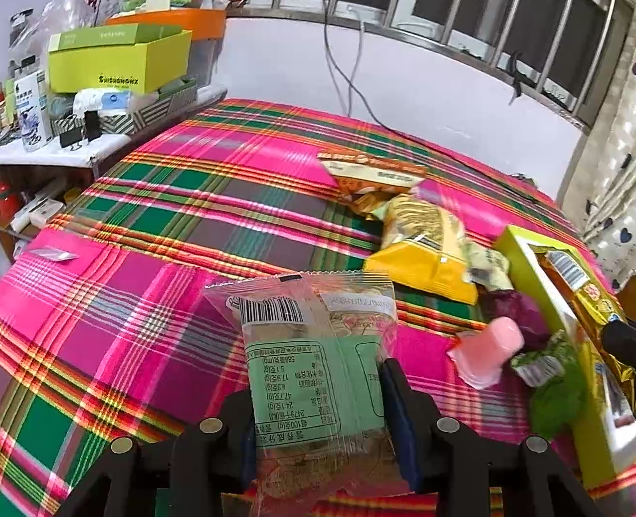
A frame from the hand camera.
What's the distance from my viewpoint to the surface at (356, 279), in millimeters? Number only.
132
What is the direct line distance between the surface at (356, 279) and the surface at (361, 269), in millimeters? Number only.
115
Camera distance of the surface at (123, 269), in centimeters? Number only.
20.1
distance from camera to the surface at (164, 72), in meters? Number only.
0.419
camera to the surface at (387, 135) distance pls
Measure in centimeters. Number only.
53.9
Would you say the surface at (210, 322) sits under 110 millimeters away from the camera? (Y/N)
N
